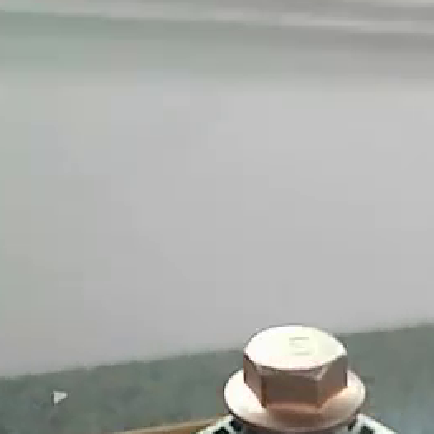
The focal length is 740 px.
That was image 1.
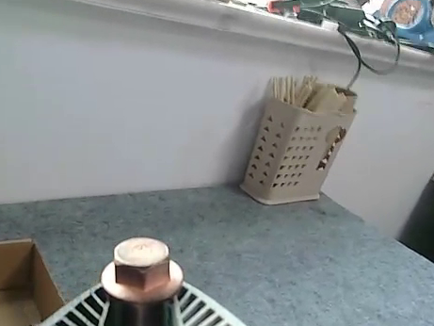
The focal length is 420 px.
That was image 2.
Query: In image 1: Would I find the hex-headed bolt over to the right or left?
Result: right
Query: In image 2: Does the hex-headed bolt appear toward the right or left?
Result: left
